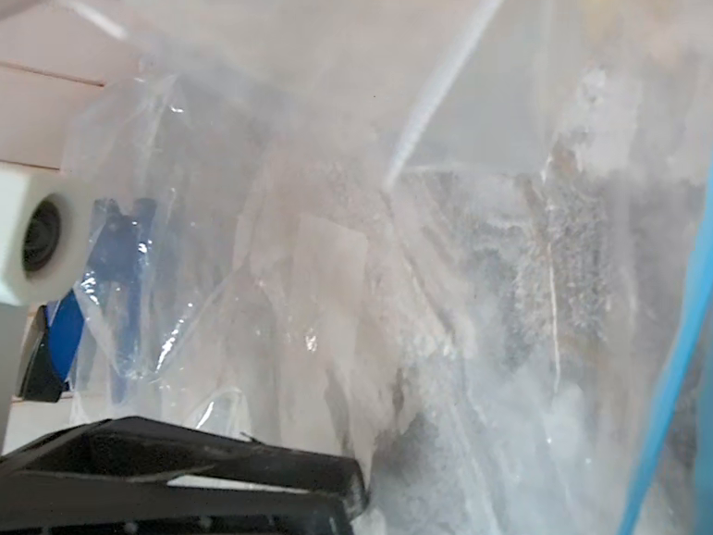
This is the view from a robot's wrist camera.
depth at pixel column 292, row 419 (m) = 0.246
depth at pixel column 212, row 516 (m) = 0.152
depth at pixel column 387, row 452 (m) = 0.188
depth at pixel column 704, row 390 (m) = 0.095
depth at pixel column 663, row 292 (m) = 0.104
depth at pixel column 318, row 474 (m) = 0.176
